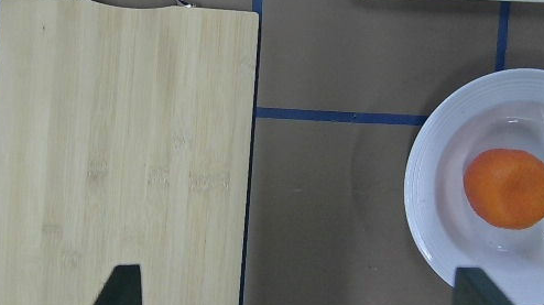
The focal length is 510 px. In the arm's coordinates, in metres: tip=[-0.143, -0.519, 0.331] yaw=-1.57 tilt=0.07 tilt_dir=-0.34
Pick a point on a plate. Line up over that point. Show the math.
Plate: pixel (540, 112)
Where the gripper would land: (257, 146)
Offset right in the picture ≈ 0.271 m
Offset up in the picture ≈ 0.031 m
Picture right, in the arm's axes = (cos(yaw), sin(yaw)) = (cos(-1.57), sin(-1.57)) = (0.001, -1.000)
Picture up, in the arm's axes = (-sin(yaw), cos(yaw)) = (1.000, 0.001)
Move = offset right * picture right + offset up * picture up = 0.271 * (0.001, -1.000) + 0.031 * (1.000, 0.001) = (0.031, -0.271) m
Goal = tip + move = (-0.143, -0.519) + (0.031, -0.271) = (-0.112, -0.790) m
Length of the move = sqrt(0.031^2 + (-0.271)^2) = 0.273 m
Lined up already (within 0.02 m)? 0.273 >= 0.02, so no
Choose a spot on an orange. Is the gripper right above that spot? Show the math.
Orange: pixel (510, 186)
Where the gripper would land: (257, 146)
Offset right in the picture ≈ 0.216 m
Offset up in the picture ≈ -0.030 m
Picture right, in the arm's axes = (cos(yaw), sin(yaw)) = (cos(-1.57), sin(-1.57)) = (0.001, -1.000)
Picture up, in the arm's axes = (-sin(yaw), cos(yaw)) = (1.000, 0.001)
Move = offset right * picture right + offset up * picture up = 0.216 * (0.001, -1.000) + (-0.030) * (1.000, 0.001) = (-0.030, -0.216) m
Goal = tip + move = (-0.143, -0.519) + (-0.030, -0.216) = (-0.173, -0.735) m
Length of the move = sqrt((-0.030)^2 + (-0.216)^2) = 0.218 m
Lined up (within 0.02 m)? 0.218 >= 0.02, so no
